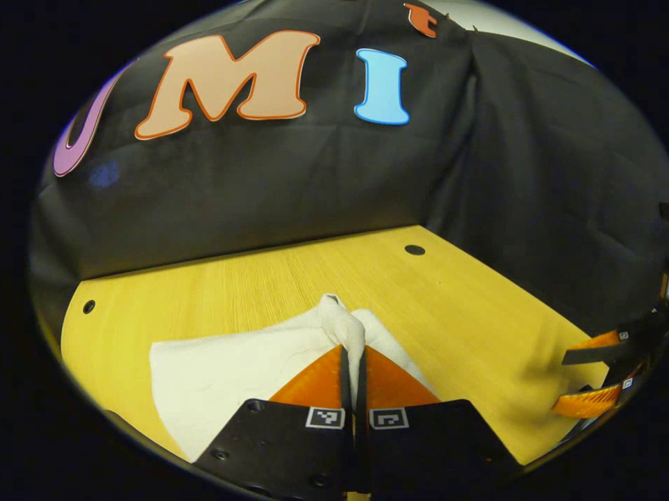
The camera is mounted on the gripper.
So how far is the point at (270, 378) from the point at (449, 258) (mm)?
523 millimeters
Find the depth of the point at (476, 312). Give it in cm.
35.7 centimeters
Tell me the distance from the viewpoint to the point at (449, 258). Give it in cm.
54.0 centimeters
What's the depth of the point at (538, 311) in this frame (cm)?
33.5 centimeters
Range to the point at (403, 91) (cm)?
44.1 centimeters
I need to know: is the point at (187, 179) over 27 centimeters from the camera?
yes
